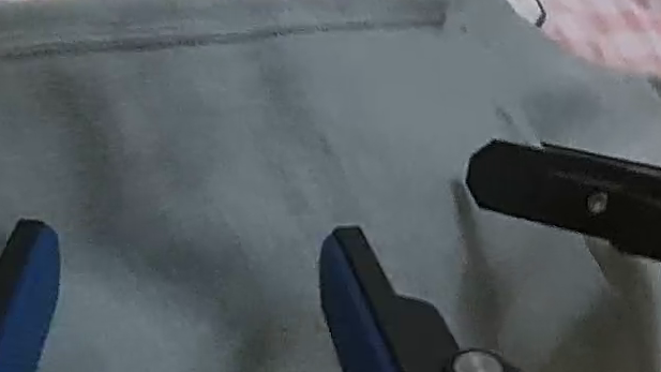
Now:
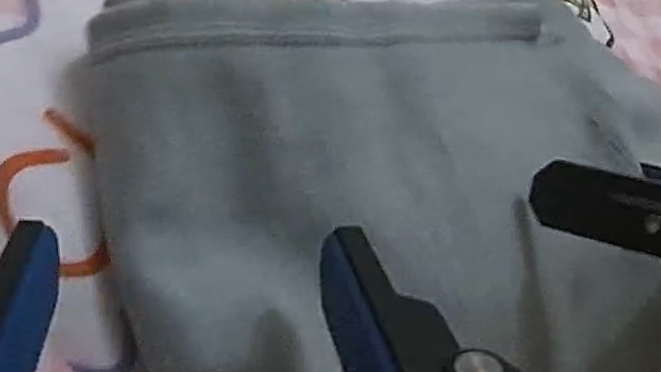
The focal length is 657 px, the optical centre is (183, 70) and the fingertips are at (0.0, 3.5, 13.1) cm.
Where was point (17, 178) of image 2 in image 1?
out of view
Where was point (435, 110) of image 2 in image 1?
[320, 110]
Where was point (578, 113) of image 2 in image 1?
[497, 99]
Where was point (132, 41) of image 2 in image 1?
out of view
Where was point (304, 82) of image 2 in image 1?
[157, 87]
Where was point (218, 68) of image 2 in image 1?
[55, 77]
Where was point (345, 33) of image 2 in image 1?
[211, 29]
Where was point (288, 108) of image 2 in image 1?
[139, 117]
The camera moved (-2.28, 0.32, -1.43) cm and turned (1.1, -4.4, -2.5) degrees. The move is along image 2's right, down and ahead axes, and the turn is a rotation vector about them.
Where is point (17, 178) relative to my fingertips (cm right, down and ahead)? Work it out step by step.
In image 1: out of view, so can't triangulate
Estimated depth ≈ 13.8 cm
Right of the camera = (x − centre x) × depth ÷ focal length = (17 − 183) × 13.8 ÷ 657 = -3.5 cm
Down from the camera = (y − centre y) × depth ÷ focal length = (178 − 70) × 13.8 ÷ 657 = 2.3 cm
Offset = (right, down, depth) − fingertips = (-3.5, 2.3, 13.8) − (0.0, 3.5, 13.1) = (-3.5, -1.2, 0.7) cm
Between the fingers? maybe
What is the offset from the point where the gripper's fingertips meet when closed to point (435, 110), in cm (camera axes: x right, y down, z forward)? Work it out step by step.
In image 1: (320, 110)
Lens distortion: too large to triangulate
Estimated depth ≈ 17.2 cm
Right of the camera ≈ 7.0 cm
Down from the camera ≈ 1.1 cm
Offset = (right, down, depth) − fingertips = (7.0, 1.1, 17.2) − (0.0, 3.5, 13.1) = (7.0, -2.4, 4.1) cm
Between the fingers? no
